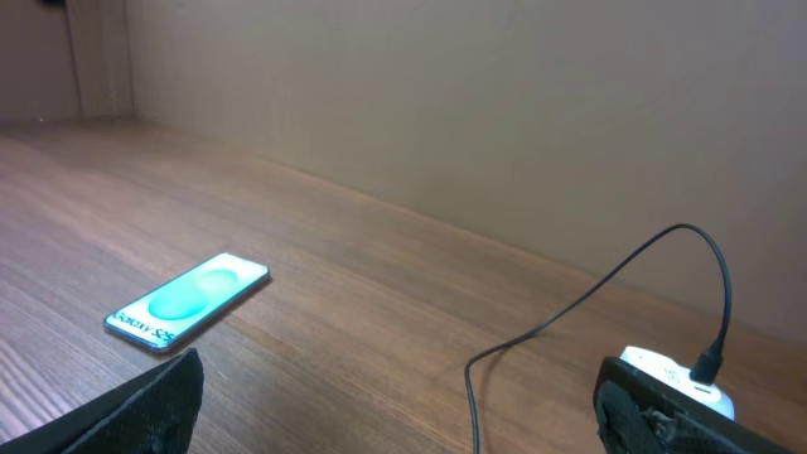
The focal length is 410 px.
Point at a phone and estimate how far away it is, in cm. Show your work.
Pixel: (160, 317)
Endpoints: (128, 338), (260, 265)
Size in pixels = √((260 - 128)² + (338 - 265)²) = 151 px
Real size ≈ 14.3 cm
Distance = focal length × real size / size in pixels = 410 × 14.3 / 151 = 38.8 cm
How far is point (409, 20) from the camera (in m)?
0.598
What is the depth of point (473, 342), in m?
0.406
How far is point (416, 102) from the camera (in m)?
0.632
